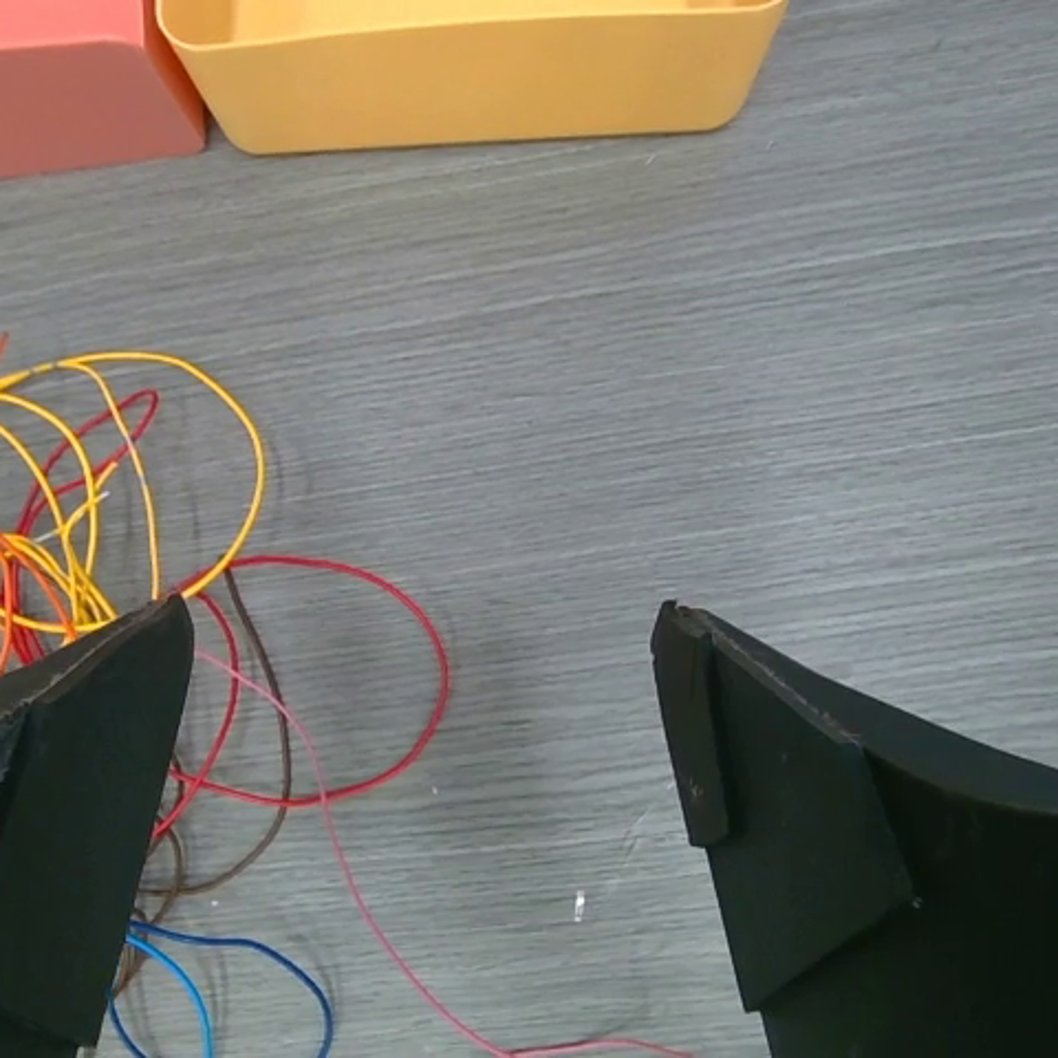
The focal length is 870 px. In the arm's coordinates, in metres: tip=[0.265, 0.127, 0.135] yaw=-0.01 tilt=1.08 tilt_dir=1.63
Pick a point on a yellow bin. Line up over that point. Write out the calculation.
Yellow bin: pixel (296, 76)
Where the gripper would land: (479, 663)
Gap right in the picture ≈ -0.051 m
Gap up in the picture ≈ 0.171 m
Picture right, in the arm's axes = (cos(yaw), sin(yaw)) = (cos(-0.01), sin(-0.01)) = (1.000, -0.010)
Picture up, in the arm's axes = (-sin(yaw), cos(yaw)) = (0.010, 1.000)
Move = gap right × picture right + gap up × picture up = -0.051 × (1.000, -0.010) + 0.171 × (0.010, 1.000) = (-0.049, 0.172) m
Target = tip + move = (0.265, 0.127) + (-0.049, 0.172) = (0.216, 0.299) m
Length of the move = √((-0.049)² + 0.172²) = 0.179 m
Lined up before the move (within 0.02 m)? 0.179 ≥ 0.02, so no
